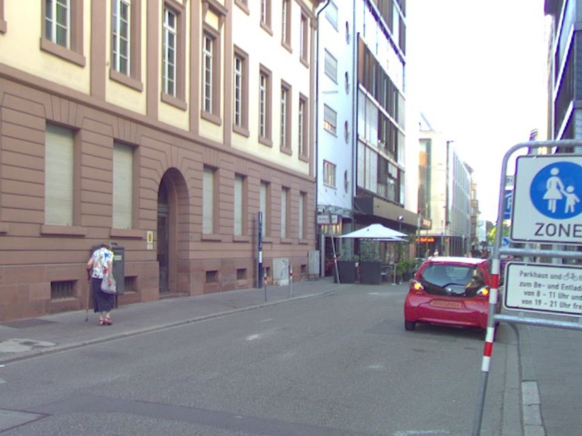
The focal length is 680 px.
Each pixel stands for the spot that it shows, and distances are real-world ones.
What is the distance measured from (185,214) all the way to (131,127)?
4043 millimetres

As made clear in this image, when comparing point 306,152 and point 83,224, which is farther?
point 306,152

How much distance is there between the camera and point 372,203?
138 ft

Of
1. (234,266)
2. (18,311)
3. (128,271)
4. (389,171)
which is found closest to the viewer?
(18,311)

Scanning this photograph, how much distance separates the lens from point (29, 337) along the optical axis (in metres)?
10.8

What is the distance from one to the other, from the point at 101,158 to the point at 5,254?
4090mm

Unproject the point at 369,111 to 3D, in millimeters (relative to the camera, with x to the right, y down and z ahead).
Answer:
(4982, -6817, 47168)

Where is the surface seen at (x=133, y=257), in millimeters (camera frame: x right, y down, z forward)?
(-4019, 968, 16952)

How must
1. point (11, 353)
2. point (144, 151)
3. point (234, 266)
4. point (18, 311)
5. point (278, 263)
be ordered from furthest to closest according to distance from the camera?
1. point (278, 263)
2. point (234, 266)
3. point (144, 151)
4. point (18, 311)
5. point (11, 353)

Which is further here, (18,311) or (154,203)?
(154,203)

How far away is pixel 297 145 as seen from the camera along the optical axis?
104 feet

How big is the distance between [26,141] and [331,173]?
26.4 metres

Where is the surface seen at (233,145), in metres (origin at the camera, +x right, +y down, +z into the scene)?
(-2.03, -2.46, 24.04)

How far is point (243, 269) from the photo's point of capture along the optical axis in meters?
24.5

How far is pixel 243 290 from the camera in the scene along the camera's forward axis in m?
24.4

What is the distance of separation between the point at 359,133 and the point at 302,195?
1211 centimetres

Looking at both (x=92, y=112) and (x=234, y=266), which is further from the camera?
(x=234, y=266)

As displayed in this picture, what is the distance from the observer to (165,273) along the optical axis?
20.2m

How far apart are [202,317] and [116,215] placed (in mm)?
3619

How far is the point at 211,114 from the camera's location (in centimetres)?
2260

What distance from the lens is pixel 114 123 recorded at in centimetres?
1621

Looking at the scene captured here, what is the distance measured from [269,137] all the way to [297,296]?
7.40m

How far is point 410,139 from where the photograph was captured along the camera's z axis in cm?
6576
